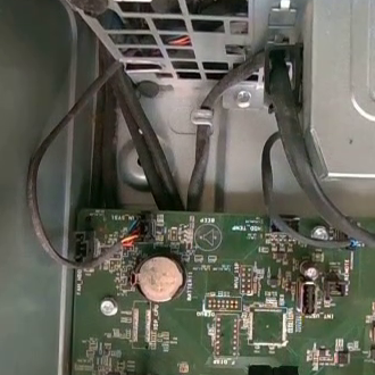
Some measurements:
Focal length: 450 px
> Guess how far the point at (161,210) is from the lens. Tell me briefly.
That's 20.9 cm.
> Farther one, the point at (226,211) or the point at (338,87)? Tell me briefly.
I think the point at (226,211).
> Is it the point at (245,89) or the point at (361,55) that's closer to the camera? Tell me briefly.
The point at (361,55) is the nearer one.
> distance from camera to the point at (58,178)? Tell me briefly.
Around 19.9 cm.
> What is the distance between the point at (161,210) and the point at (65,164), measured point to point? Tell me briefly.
I'd say 4.6 cm.
